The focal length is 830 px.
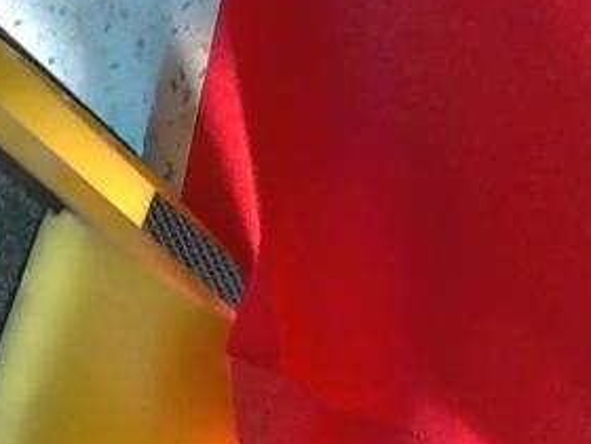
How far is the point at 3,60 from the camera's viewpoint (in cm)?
13.2

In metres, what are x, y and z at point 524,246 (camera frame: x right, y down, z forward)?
(0.028, 0.003, 0.106)

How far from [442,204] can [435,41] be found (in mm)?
22

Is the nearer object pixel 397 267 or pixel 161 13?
pixel 397 267

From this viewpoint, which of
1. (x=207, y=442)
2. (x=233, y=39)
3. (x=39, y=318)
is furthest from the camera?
(x=233, y=39)

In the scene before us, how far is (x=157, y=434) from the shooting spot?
0.275 ft

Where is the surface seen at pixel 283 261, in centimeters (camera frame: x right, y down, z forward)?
(-0.2, 0.6, 13.0)

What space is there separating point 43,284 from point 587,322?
6.6cm

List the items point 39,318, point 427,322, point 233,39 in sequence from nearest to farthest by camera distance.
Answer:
point 39,318, point 427,322, point 233,39

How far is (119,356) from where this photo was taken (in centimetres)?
7.5

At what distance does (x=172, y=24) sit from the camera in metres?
0.153

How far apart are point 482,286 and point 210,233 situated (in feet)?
0.171

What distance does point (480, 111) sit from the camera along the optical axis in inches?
4.34

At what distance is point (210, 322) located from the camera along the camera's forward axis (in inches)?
3.34

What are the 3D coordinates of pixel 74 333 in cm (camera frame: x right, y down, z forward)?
(-1.9, 1.0, 6.9)

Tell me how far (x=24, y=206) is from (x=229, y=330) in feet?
0.099

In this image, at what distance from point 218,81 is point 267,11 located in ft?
0.053

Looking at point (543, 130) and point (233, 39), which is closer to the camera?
point (543, 130)

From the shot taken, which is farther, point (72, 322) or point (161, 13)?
point (161, 13)

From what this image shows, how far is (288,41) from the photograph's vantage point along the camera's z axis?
0.132 m

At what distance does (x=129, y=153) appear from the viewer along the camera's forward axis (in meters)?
0.148

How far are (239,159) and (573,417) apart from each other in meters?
0.068

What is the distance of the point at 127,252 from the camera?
0.073 meters
